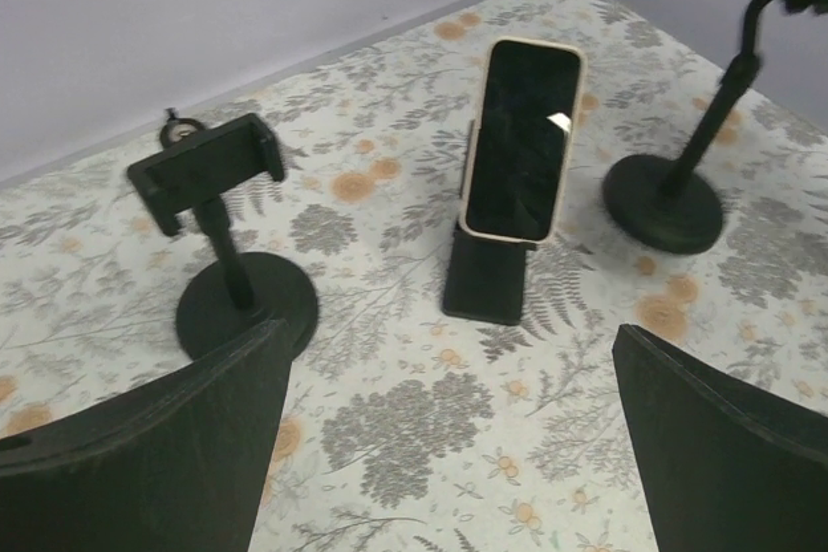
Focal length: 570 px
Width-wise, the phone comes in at 0.074 m.
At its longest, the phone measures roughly 0.150 m.
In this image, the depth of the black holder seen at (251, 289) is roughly 0.438 m.
